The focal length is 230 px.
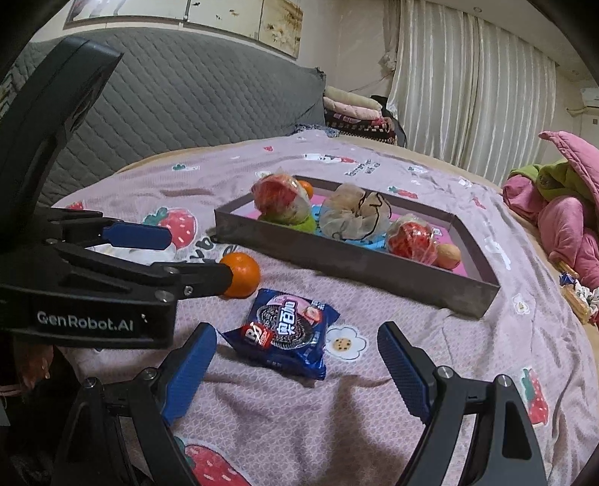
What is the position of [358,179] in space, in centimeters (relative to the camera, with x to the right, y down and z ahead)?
(14.3, -15.5, 54.3)

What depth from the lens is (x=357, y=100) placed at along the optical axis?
66.31 inches

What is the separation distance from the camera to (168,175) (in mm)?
456

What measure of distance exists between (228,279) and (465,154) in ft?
9.783

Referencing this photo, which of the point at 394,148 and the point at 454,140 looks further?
the point at 454,140

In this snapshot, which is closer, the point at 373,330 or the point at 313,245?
the point at 373,330

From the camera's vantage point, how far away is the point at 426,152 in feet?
7.741

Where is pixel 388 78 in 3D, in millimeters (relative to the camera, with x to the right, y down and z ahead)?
(1053, -1987, 2118)

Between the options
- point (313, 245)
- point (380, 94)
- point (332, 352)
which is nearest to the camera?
point (332, 352)

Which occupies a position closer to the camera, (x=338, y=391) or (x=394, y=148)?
(x=338, y=391)

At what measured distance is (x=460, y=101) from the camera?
178.2 cm

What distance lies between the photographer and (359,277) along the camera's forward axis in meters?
0.204

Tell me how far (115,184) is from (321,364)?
0.523m

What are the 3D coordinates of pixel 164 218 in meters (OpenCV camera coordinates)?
(-0.183, -0.036, 0.278)

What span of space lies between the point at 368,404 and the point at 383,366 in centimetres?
3.4

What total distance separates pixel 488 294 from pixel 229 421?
228 millimetres

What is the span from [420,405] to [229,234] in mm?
229

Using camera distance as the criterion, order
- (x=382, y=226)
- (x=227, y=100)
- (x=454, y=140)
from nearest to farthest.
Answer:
(x=382, y=226)
(x=227, y=100)
(x=454, y=140)

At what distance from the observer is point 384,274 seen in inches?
7.61

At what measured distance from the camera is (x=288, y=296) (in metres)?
0.167

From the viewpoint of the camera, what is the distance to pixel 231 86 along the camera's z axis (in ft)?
2.818

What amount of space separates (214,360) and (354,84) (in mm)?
3064

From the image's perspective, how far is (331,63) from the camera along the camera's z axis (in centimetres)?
212.6
